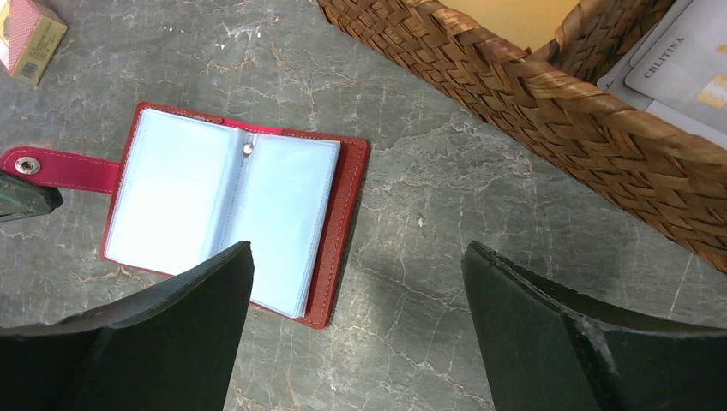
Q: If you were moving the brown woven basket at (x=652, y=166) instead, would you move it right or left, as the camera sees it, to put it dead centre?
A: left
Q: Which direction, left or right, do you sweep the silver stud at (x=26, y=164) to get it closer to the gripper, as the camera sees it?
A: right
